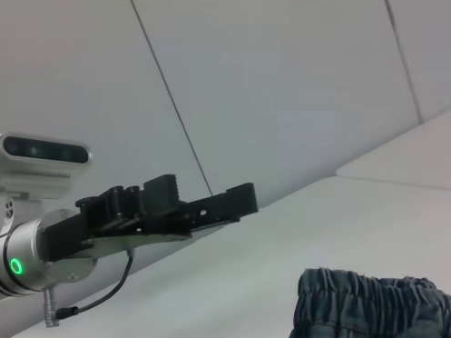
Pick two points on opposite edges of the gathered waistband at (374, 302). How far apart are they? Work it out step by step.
Real size ≈ 3.8 cm
Endpoints: (371, 334), (377, 279)
Size in pixels = √((377 - 371)² + (334 - 279)²) = 55 px
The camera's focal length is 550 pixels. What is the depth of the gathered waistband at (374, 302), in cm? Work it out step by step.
Distance from the camera = focal length × real size / size in pixels = 550 × 3.8 / 55 = 38.0 cm
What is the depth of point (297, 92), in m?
0.898
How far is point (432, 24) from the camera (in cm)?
93.1
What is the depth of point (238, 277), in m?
0.689
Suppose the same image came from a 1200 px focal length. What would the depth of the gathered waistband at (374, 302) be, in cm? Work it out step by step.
Distance from the camera = focal length × real size / size in pixels = 1200 × 3.8 / 55 = 82.9 cm
